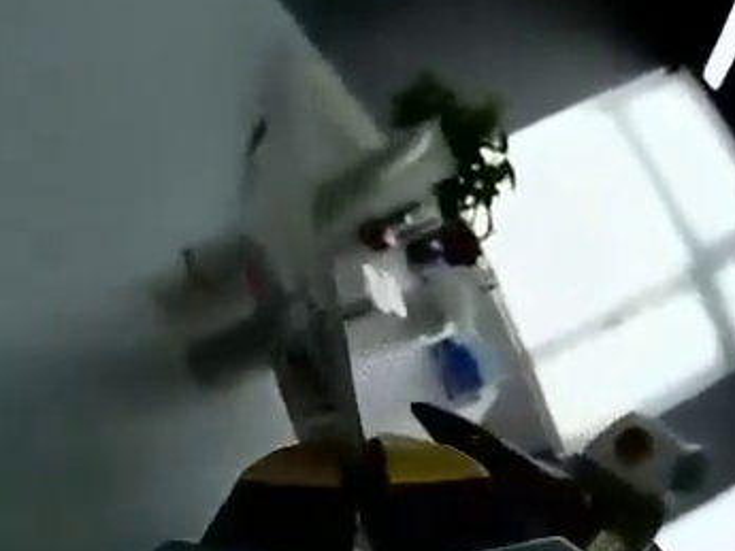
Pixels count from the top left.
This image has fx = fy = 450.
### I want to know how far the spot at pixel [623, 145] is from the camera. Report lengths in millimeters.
2264 millimeters

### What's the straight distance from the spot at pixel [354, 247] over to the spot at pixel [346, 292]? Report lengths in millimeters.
48 millimeters

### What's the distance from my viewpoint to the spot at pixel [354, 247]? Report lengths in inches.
11 inches

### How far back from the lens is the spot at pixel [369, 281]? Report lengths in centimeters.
24 centimeters

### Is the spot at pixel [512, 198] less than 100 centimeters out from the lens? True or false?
False

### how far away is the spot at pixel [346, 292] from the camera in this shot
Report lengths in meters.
0.24 meters

